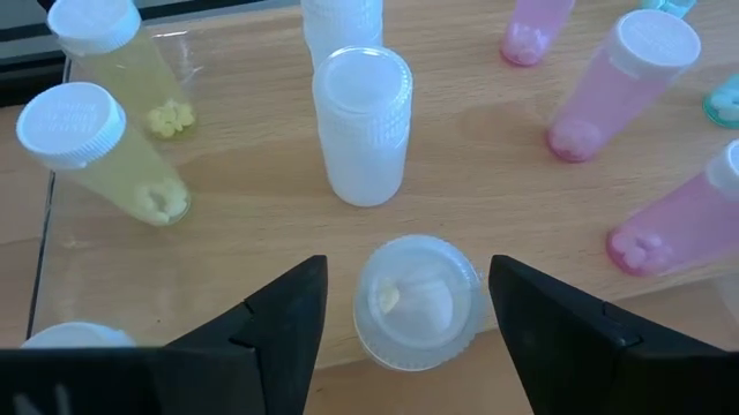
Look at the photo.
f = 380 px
Q: how much to move the arm left or right and up or down so it lines up with the small white cylindrical bottle at pixel 363,78
I need it in cm.
A: left: 1.3 and up: 5.4
Q: Determine whether the small pink white-capped medicine bottle at pixel 681,232 is positioned to the right of the gripper in the frame. (Y/N)
A: Y.
Q: How much reach is still needed along the approach axis to get level with the small pink white-capped medicine bottle at pixel 681,232 in cm? Leave out the unit.
A: 2.1
Q: Say how far the tool tip is from the white ribbed cap at pixel 71,128. I need it in cm. Leave out the unit.
A: 10.7
Q: Give the along-axis distance from the fingertip plane to the small white cylindrical bottle at pixel 363,78. I need it in cm. Leave out the unit.
A: 2.6
